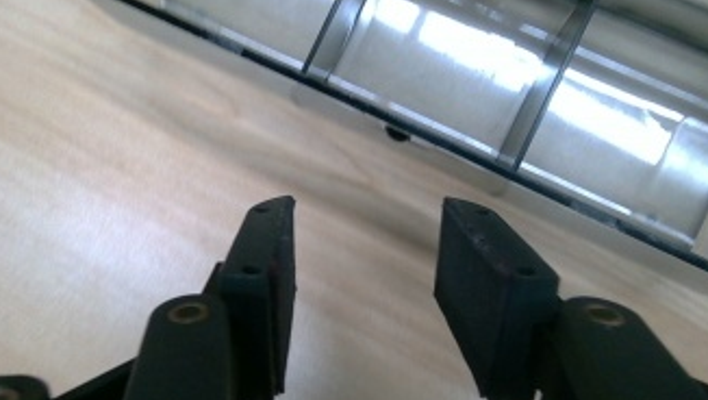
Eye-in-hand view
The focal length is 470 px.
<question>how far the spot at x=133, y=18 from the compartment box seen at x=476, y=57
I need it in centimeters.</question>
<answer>11.2 cm</answer>
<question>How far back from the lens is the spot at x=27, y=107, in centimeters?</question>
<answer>15.5 cm</answer>
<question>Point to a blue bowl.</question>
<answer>This photo doesn't show any blue bowl.</answer>
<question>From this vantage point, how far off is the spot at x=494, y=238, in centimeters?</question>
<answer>8.8 cm</answer>
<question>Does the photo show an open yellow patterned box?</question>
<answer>nope</answer>
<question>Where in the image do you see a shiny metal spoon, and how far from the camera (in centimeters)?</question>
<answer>I don't see a shiny metal spoon.</answer>
